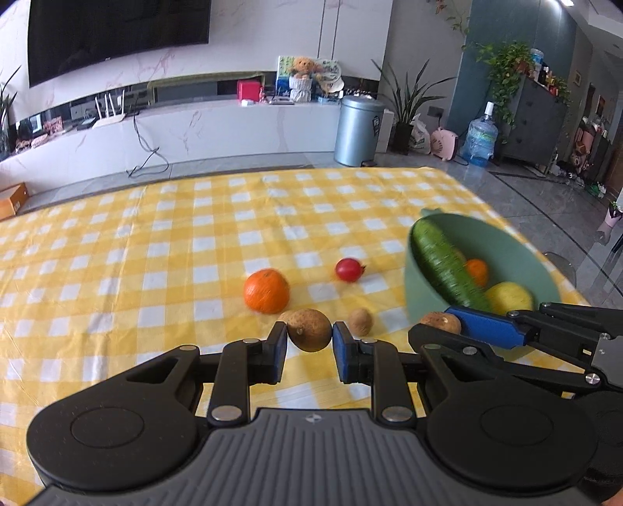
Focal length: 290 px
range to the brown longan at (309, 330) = 6 inches.
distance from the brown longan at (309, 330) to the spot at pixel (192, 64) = 73 inches.
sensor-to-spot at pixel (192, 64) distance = 53 inches.
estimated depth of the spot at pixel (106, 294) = 11 inches.
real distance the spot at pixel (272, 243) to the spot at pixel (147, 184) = 50 inches.
